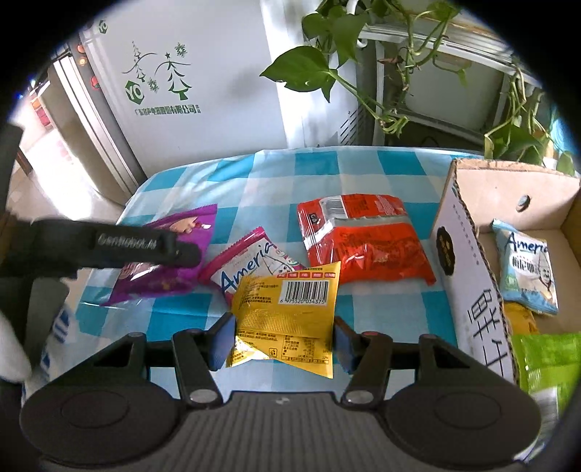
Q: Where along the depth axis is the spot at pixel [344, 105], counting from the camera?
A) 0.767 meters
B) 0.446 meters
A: B
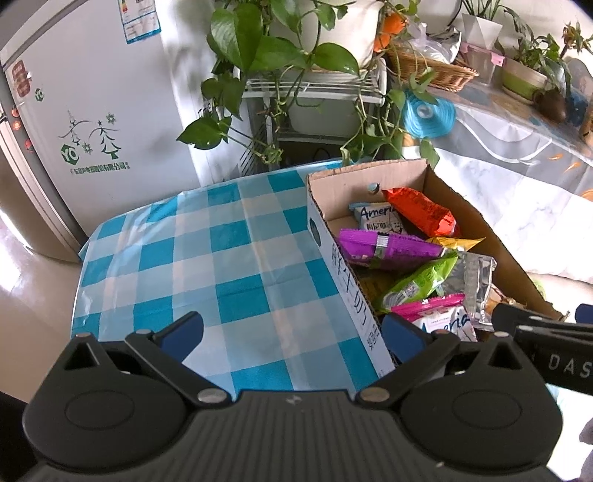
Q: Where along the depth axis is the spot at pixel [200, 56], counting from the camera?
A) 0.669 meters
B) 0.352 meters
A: B
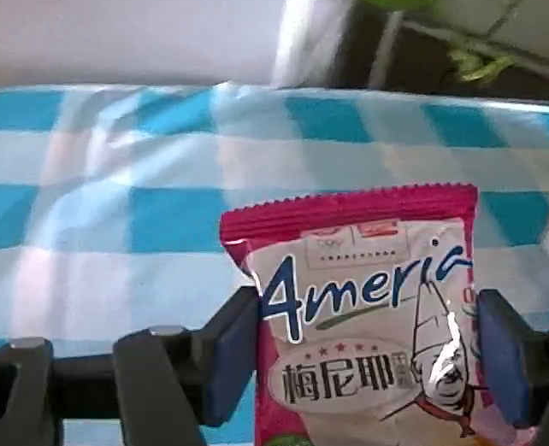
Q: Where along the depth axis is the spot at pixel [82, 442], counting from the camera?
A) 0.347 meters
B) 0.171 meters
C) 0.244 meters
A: C
